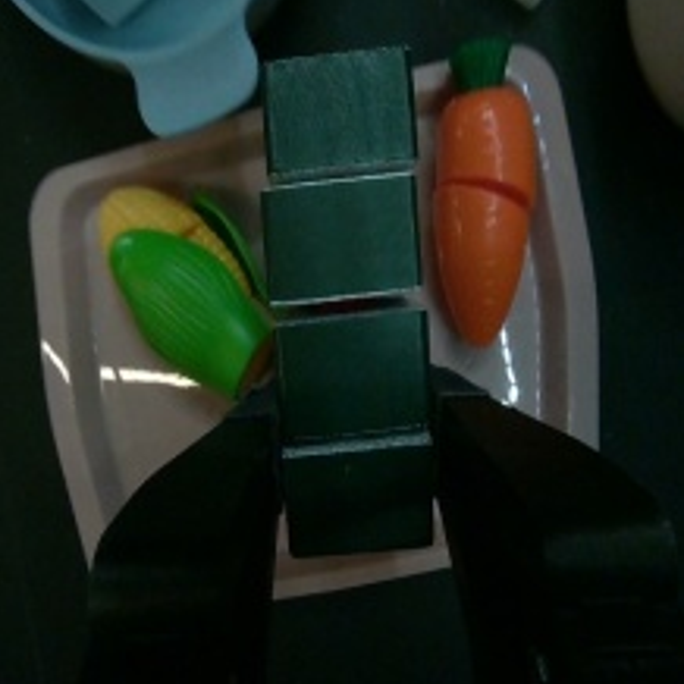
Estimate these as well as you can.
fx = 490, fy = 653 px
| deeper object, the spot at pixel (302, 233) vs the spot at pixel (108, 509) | the spot at pixel (108, 509) |
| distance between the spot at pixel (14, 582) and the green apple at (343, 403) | not in the image |
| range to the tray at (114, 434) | 212 millimetres |
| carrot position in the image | (484, 199) |
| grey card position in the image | can't see any grey card |
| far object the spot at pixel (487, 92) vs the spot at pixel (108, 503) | the spot at pixel (108, 503) |
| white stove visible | nope |
